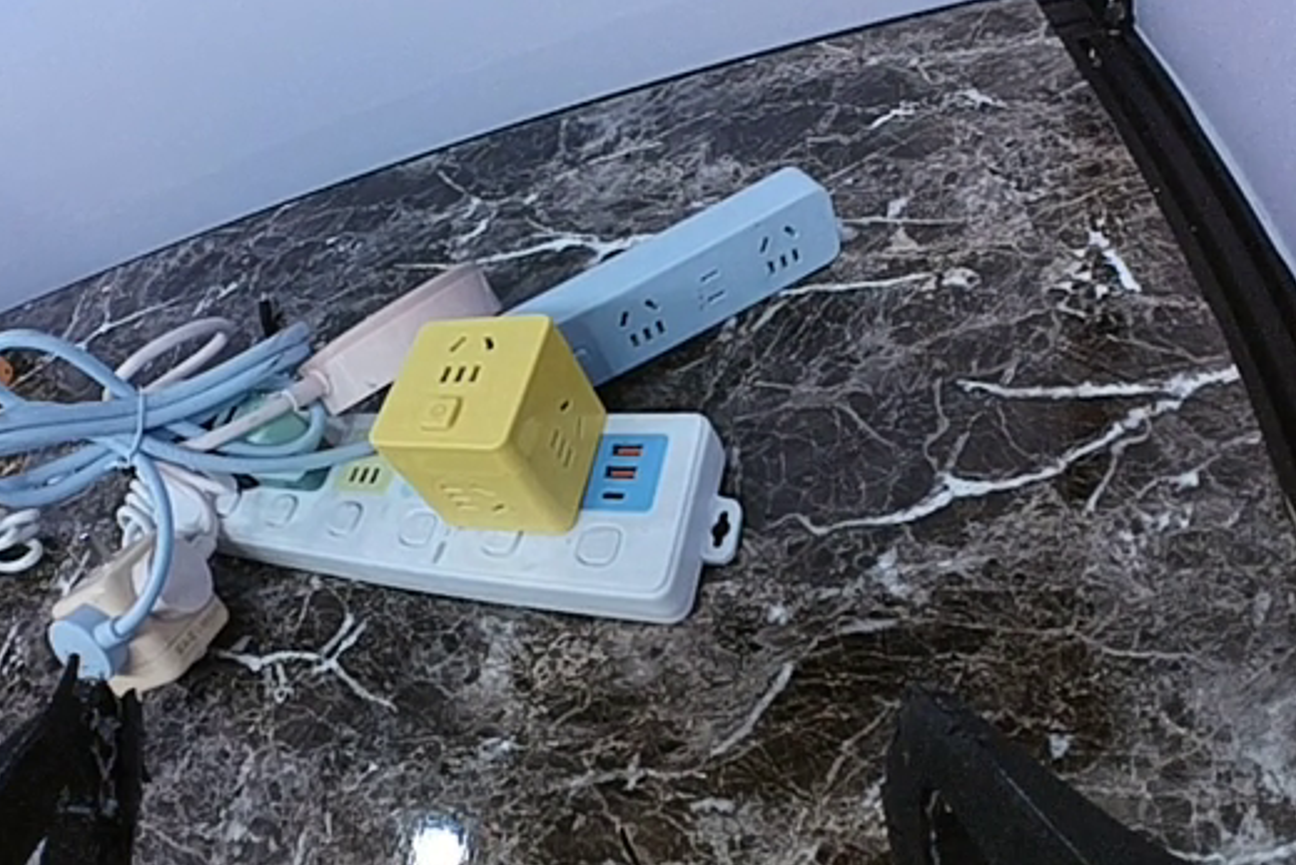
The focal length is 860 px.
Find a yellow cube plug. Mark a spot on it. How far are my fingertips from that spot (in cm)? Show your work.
Where the fingertips would meet: at (532, 752), depth ~ 9.4 cm
Yellow cube plug: at (489, 422), depth ~ 28.5 cm
Ahead = object depth - fingertip depth = 28.5 - 9.4 = 19.1 cm
Right of the fingertips ~ -1.4 cm
Down from the fingertips ~ -1.7 cm
Distance = sqrt(ahead**2 + right**2 + down**2) = sqrt(19.1**2 + (-1.4)**2 + (-1.7)**2) = 19.2 cm
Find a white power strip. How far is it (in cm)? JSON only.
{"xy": [629, 564], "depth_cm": 29.3}
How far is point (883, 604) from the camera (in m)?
0.27
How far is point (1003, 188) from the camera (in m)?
0.36
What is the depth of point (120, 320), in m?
0.68
